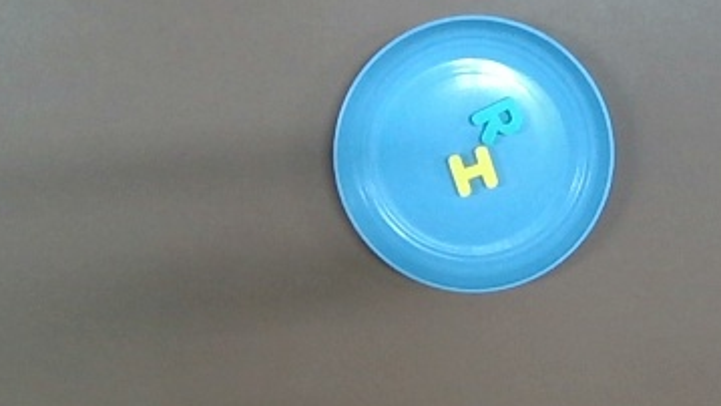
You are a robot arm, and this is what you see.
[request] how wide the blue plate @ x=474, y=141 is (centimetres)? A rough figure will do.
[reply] Something like 20 centimetres.
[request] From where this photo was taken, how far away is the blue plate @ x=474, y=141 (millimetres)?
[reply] Its depth is about 563 millimetres.
